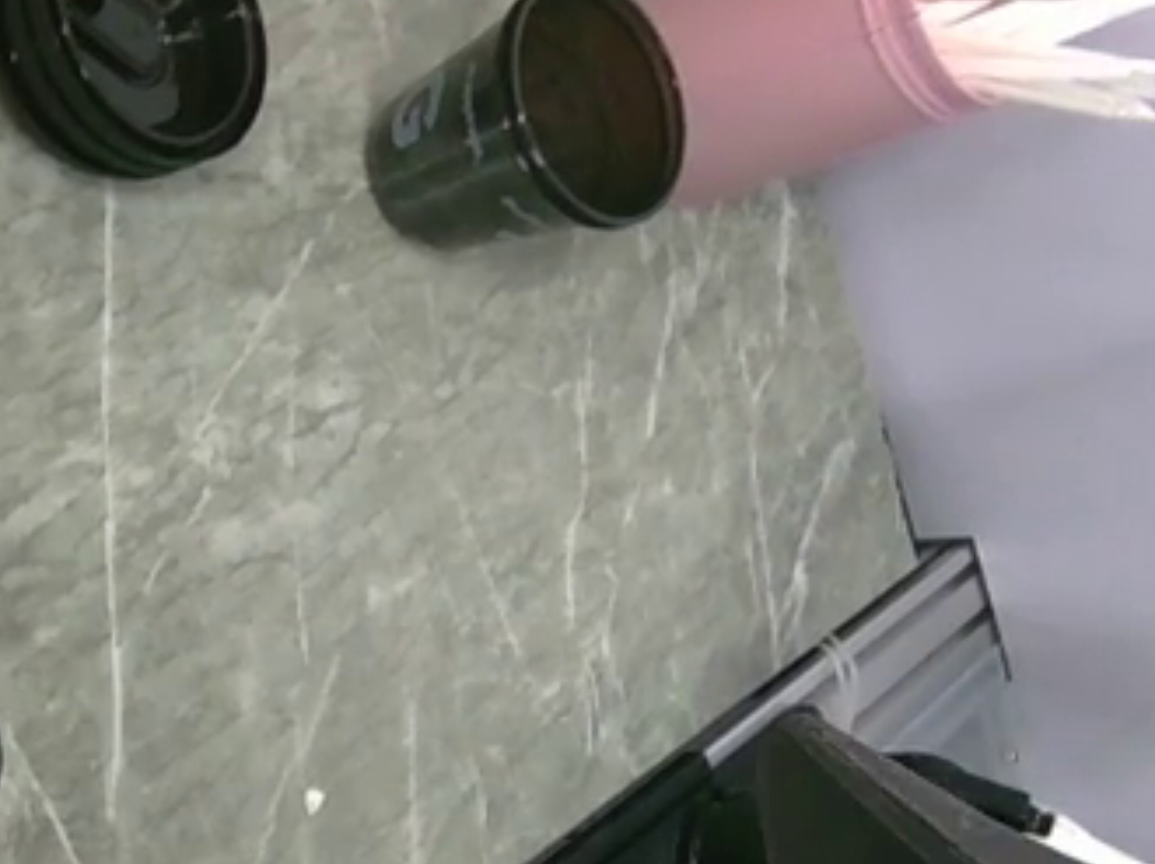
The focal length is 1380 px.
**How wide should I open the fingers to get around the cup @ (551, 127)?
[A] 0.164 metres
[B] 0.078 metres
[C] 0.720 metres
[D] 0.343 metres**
[B] 0.078 metres

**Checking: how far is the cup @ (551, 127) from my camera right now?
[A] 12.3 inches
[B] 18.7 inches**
[B] 18.7 inches

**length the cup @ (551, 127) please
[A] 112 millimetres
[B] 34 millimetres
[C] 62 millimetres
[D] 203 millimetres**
[A] 112 millimetres

